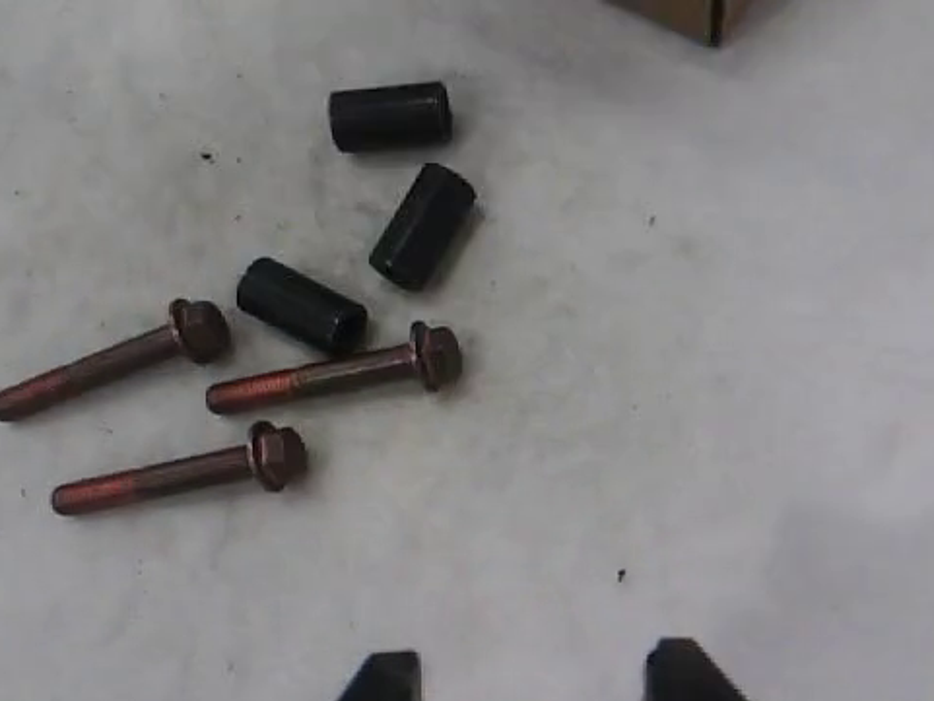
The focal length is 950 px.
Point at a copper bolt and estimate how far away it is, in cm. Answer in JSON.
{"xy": [428, 358], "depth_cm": 26.3}
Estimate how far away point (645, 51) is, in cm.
29.8
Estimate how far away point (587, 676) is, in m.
0.251
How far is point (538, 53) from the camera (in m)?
0.302
